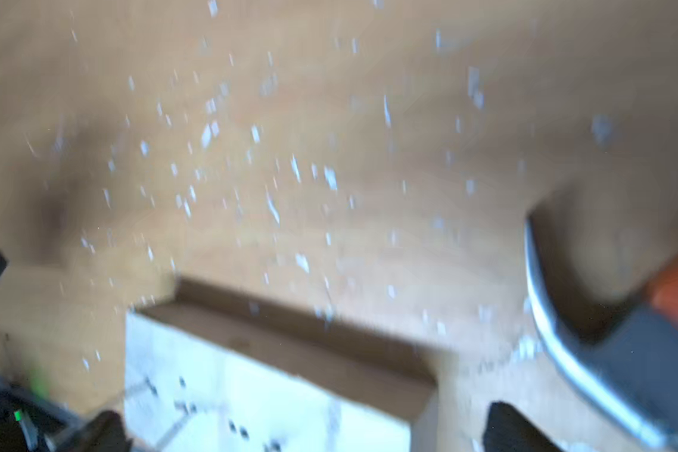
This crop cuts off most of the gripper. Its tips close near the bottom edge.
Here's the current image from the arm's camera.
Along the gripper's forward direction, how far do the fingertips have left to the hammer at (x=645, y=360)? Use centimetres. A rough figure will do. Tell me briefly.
Close to 4 centimeters.
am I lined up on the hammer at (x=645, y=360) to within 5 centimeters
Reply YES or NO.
NO
